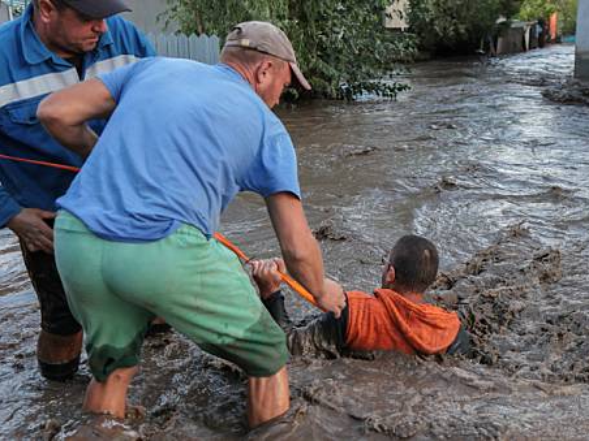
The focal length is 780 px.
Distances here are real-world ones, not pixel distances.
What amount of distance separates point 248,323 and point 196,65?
2.88 ft

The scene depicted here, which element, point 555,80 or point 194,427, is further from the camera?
point 555,80

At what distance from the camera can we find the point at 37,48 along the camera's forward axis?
125 inches

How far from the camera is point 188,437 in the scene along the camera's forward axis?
3016 millimetres

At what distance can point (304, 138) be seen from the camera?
34.6 ft

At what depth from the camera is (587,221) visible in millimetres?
6262

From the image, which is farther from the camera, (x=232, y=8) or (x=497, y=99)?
(x=497, y=99)

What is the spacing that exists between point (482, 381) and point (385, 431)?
2.30 feet

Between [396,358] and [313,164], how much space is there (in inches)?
211

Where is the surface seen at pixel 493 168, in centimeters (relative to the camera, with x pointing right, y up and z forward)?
(214, 56, 827)

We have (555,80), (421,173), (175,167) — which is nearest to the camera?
(175,167)

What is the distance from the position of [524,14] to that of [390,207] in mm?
34115

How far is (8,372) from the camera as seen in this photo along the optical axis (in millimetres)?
3744

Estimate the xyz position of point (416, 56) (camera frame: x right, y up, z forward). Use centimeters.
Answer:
(406, 547, 2567)

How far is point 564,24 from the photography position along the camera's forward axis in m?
40.5

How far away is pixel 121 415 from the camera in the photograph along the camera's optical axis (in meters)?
2.89

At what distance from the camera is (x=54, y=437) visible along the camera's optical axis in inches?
117

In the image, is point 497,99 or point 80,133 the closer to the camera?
point 80,133

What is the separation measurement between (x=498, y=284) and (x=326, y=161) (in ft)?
14.2

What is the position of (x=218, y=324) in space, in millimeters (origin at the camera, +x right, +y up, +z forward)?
(-250, -342, 2565)

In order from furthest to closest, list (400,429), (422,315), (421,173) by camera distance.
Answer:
(421,173)
(422,315)
(400,429)

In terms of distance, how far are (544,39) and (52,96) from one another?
119 feet

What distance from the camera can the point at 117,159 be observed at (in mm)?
2468
